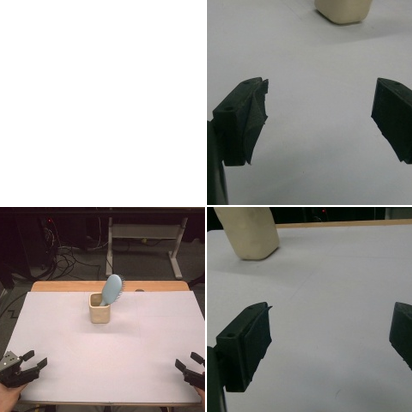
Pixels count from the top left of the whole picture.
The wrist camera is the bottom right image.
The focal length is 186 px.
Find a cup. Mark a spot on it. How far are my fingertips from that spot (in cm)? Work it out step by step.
Where the fingertips would meet: at (329, 320), depth: about 11.2 cm
Cup: at (250, 233), depth: about 33.9 cm
Ahead = object depth - fingertip depth = 33.9 - 11.2 = 22.7 cm
Right of the fingertips: about -12.8 cm
Down from the fingertips: about -14.7 cm
Total distance = sqrt(ahead^2 + right^2 + down^2) = sqrt(22.7^2 + (-12.8)^2 + (-14.7)^2) = 29.9 cm
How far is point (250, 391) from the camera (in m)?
0.17
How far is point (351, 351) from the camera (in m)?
0.18
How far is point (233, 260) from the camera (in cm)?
41.0
